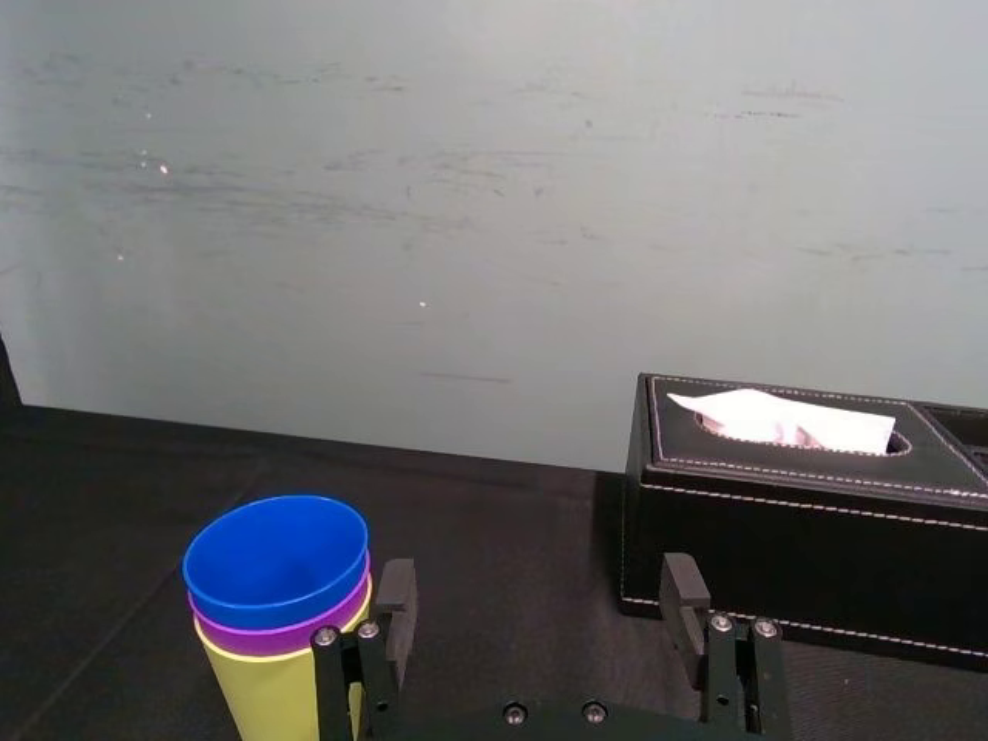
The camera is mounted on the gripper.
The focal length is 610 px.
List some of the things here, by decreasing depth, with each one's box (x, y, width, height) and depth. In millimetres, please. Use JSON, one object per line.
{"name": "white tissue", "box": [668, 389, 227, 65], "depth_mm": 344}
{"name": "black leather tissue box", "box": [619, 375, 369, 295], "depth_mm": 293}
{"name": "blue plastic cup", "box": [182, 496, 185, 134], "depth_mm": 253}
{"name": "yellow plastic cup", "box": [193, 588, 181, 153], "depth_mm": 211}
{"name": "purple plastic cup", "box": [188, 557, 184, 99], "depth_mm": 203}

